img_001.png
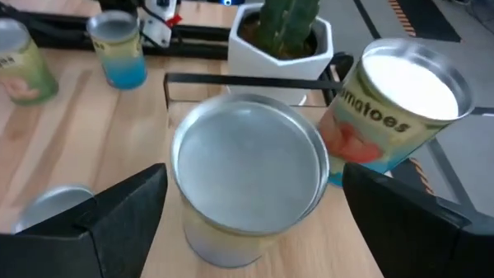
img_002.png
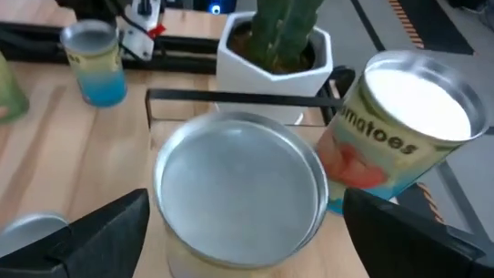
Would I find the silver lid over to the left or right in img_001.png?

left

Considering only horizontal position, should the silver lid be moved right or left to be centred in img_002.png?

right

